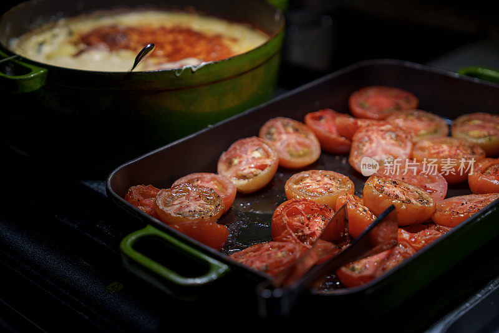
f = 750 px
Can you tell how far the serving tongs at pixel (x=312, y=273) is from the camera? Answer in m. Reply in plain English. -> Measured from the camera, the serving tongs at pixel (x=312, y=273) is 0.502m away.
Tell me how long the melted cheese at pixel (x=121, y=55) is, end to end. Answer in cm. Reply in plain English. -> Tip to tip, the melted cheese at pixel (x=121, y=55) measures about 30.4cm.
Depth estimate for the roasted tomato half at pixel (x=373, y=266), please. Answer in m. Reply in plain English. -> From the viewpoint of this photo, the roasted tomato half at pixel (x=373, y=266) is 0.580m away.
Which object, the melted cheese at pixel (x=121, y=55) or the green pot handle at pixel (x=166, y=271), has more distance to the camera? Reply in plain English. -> Out of the melted cheese at pixel (x=121, y=55) and the green pot handle at pixel (x=166, y=271), the one further from the camera is the melted cheese.
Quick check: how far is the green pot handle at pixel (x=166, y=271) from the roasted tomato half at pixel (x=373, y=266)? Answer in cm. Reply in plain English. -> The vector from the green pot handle at pixel (x=166, y=271) to the roasted tomato half at pixel (x=373, y=266) has a length of 16.0cm.
